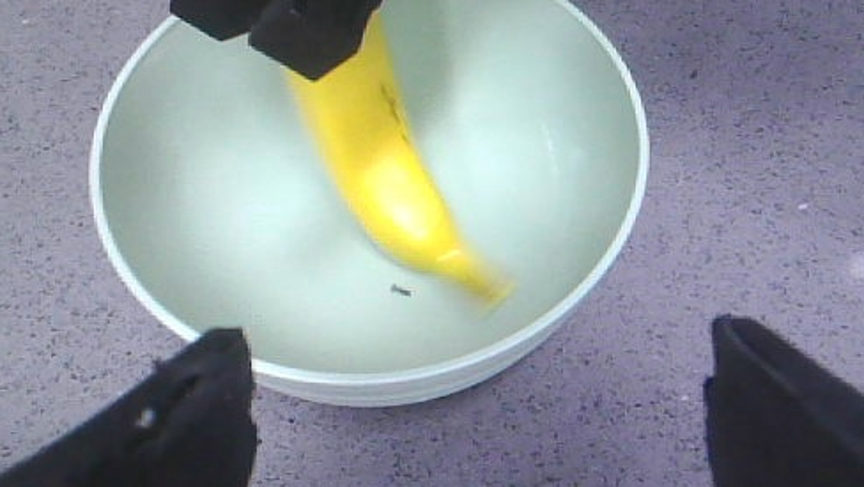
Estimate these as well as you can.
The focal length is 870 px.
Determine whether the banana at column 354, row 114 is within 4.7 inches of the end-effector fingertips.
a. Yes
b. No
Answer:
b
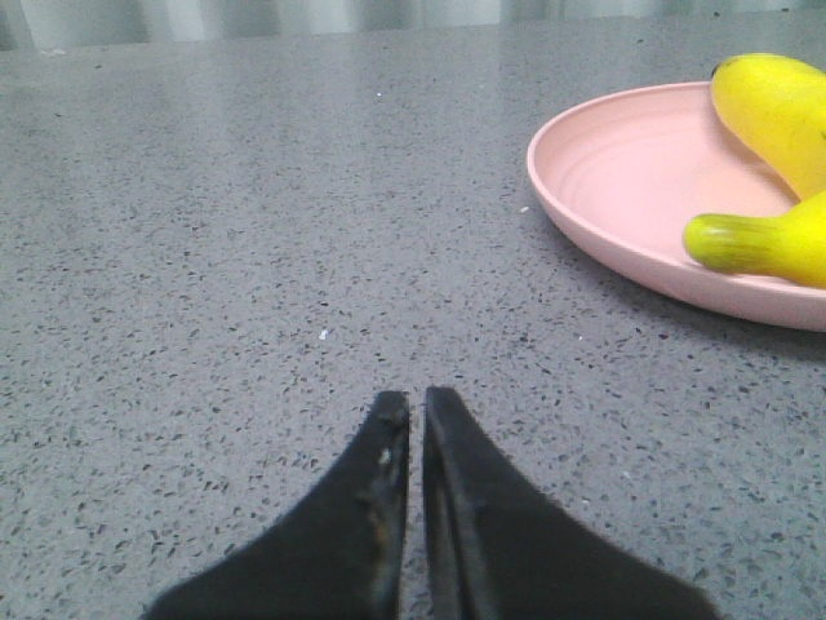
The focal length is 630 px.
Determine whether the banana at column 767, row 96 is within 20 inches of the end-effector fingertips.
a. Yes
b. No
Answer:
a
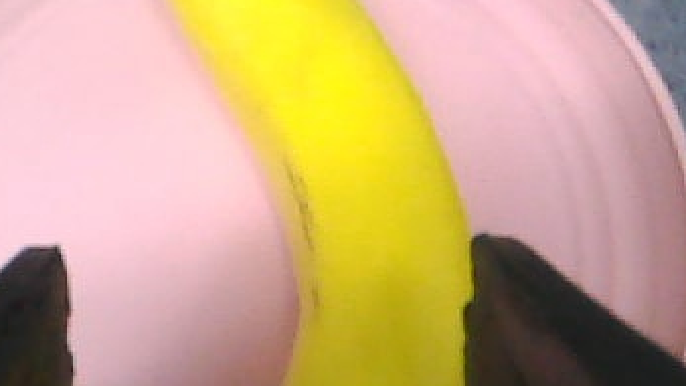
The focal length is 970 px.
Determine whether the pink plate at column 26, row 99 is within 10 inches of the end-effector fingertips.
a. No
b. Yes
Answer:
b
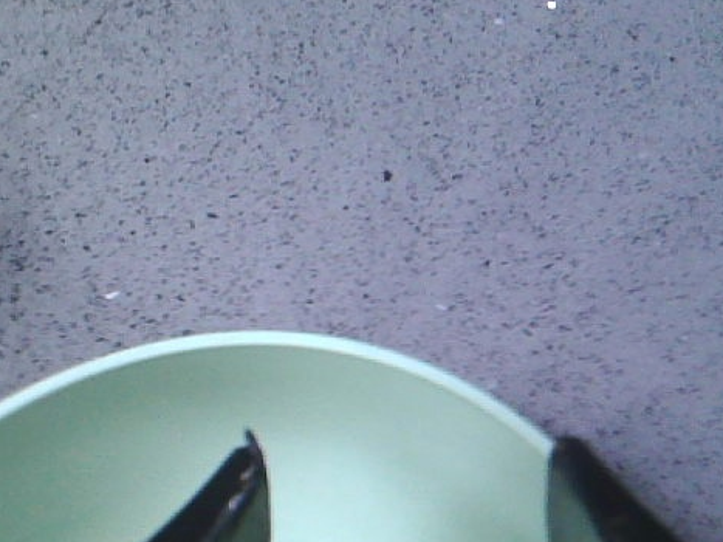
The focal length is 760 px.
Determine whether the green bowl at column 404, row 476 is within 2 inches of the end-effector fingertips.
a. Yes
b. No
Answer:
b
